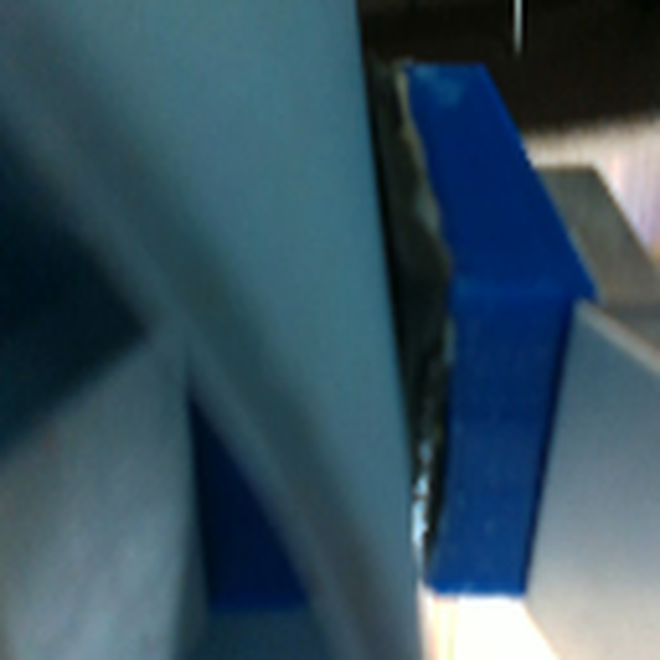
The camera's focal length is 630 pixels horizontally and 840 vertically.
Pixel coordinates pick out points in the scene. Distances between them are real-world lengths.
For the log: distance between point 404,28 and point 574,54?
About 16.4 centimeters apart.
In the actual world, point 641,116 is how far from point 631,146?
Around 2.4 centimeters, point to point.
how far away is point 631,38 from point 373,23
24.5 centimeters
